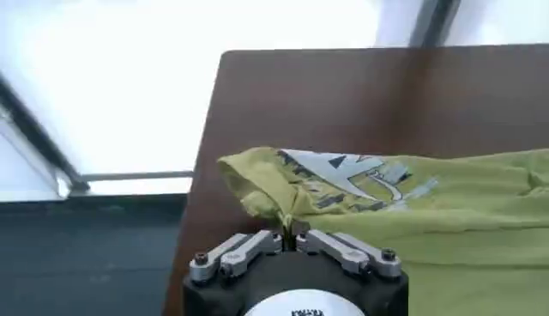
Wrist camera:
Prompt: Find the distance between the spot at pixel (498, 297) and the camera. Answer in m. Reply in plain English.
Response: The estimated depth of the spot at pixel (498, 297) from the camera is 0.245 meters.

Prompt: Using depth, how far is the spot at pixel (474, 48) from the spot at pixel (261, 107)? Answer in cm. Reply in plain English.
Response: The direct distance between the spot at pixel (474, 48) and the spot at pixel (261, 107) works out to 51.0 centimeters.

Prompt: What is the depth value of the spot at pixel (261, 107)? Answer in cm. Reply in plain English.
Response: The estimated depth of the spot at pixel (261, 107) from the camera is 47.6 centimeters.

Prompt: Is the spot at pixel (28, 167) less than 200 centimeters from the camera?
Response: yes

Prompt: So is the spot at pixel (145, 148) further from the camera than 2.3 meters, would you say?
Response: no

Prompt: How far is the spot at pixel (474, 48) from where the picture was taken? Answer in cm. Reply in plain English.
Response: Measured from the camera, the spot at pixel (474, 48) is 61.9 centimeters away.

